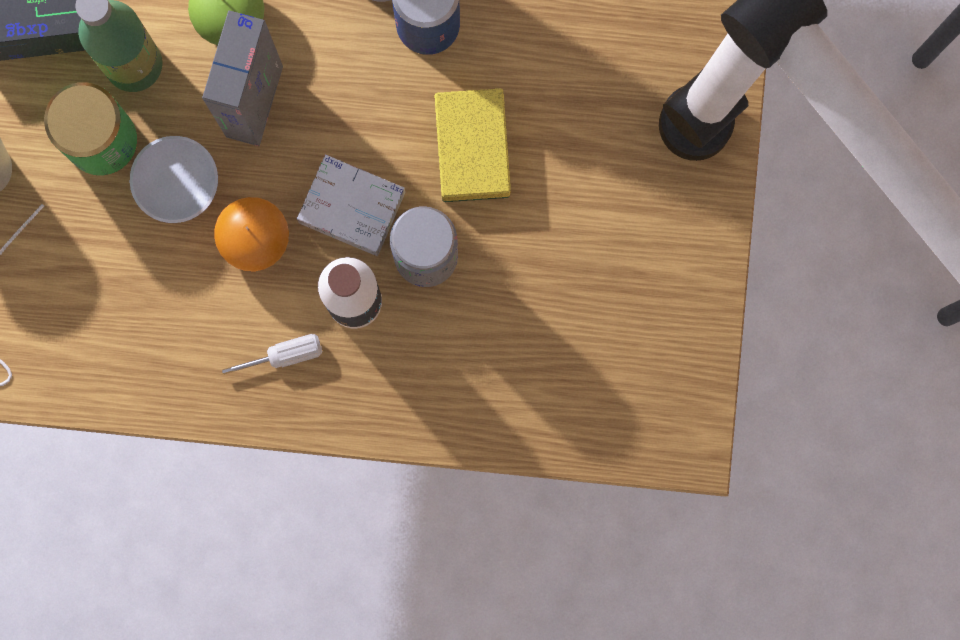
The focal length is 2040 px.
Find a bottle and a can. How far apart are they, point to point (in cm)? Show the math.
Bottle: pixel (350, 292), depth ≈ 189.8 cm
Can: pixel (90, 128), depth ≈ 198.1 cm
Offset in the image plane ≈ 30.3 cm
Depth offset = 198.1 − 189.8 = 8.3 cm
Distance = √(offset in the image plane² + depth offset²) = √(30.3² + 8.3²) = 31.4 cm
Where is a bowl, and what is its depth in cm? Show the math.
Pixel: (173, 179)
Edges: (130, 179), (217, 179)
Apparent size = 217 − 130 = 87 px
Actual size ≈ 8.8 cm
Depth = focal length × actual size ÷ apparent size = 2040 × 8.8 ÷ 87 = 206.3 cm
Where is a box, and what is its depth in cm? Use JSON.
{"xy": [243, 78], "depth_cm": 190.5}
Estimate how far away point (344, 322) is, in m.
2.02
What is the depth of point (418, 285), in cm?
206.5
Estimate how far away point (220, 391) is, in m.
2.07
